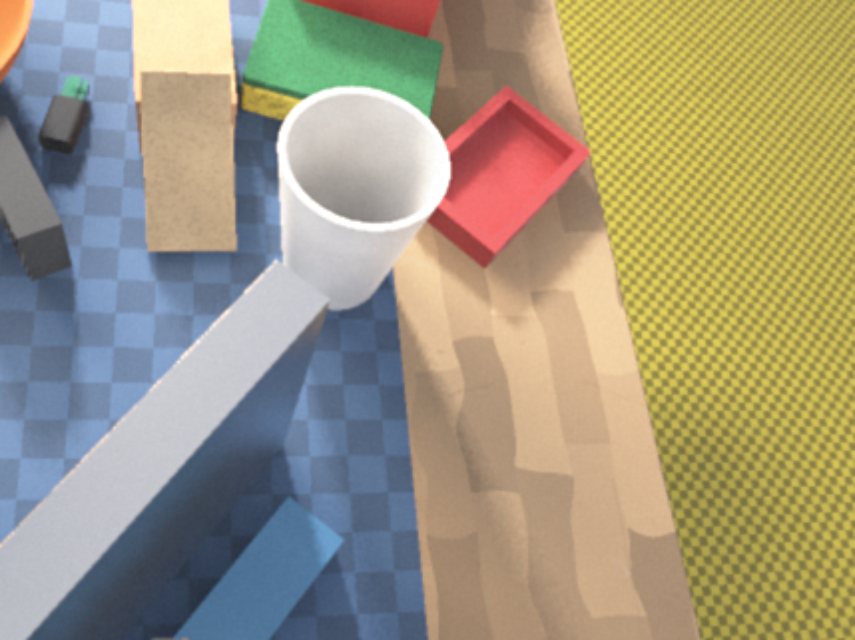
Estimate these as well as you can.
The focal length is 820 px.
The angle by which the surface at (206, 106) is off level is 33 deg.
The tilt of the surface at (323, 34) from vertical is 90 deg.
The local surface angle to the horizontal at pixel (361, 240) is 83 deg.
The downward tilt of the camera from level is 59 deg.
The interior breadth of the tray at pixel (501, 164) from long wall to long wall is 2.0 inches.
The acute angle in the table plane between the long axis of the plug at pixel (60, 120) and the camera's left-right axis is 84 deg.
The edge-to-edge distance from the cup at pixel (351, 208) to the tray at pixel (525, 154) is 1.3 inches.
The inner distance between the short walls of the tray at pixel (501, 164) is 3.5 inches.
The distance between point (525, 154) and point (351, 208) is 4.9 inches.
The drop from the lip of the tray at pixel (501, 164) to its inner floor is 0.4 inches.
